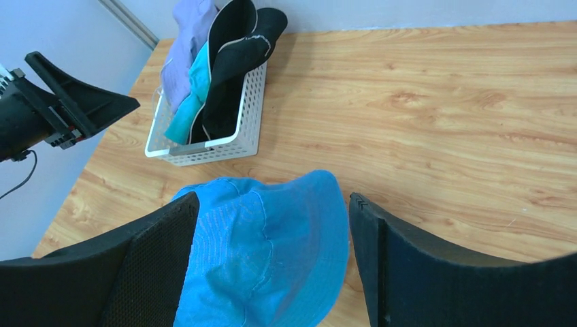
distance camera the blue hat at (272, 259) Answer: Approx. 23.4 centimeters
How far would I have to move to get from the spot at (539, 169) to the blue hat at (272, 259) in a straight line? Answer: Approx. 35.3 centimeters
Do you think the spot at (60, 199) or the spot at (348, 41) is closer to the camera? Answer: The spot at (348, 41)
